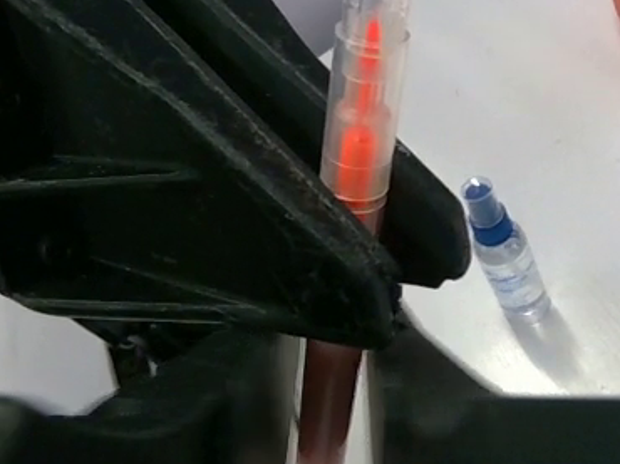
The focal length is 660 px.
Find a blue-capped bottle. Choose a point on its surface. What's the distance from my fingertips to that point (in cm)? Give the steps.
Where the fingertips would meet: pixel (330, 287), depth: about 14.9 cm
Blue-capped bottle: pixel (500, 245), depth: about 37.2 cm
Ahead = object depth - fingertip depth = 37.2 - 14.9 = 22.3 cm
Right of the fingertips: about 8.7 cm
Down from the fingertips: about 0.5 cm
Distance = sqrt(ahead^2 + right^2 + down^2) = sqrt(22.3^2 + 8.7^2 + 0.5^2) = 23.9 cm
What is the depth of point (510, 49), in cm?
60.3
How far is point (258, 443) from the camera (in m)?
0.080
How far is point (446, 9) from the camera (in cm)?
67.9
